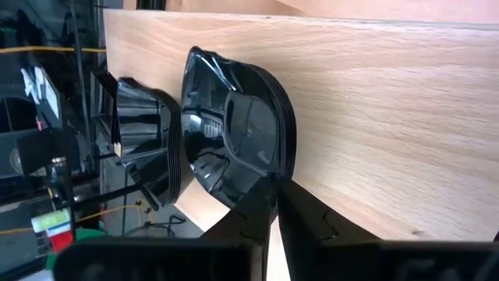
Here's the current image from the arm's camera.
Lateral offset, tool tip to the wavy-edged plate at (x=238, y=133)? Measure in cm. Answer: From here, 1.8 centimeters to the left.
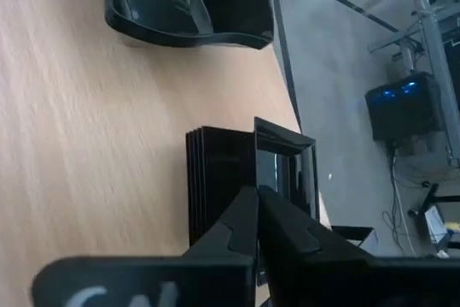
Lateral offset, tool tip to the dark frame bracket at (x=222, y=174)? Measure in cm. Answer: From here, 1.3 centimeters to the left.
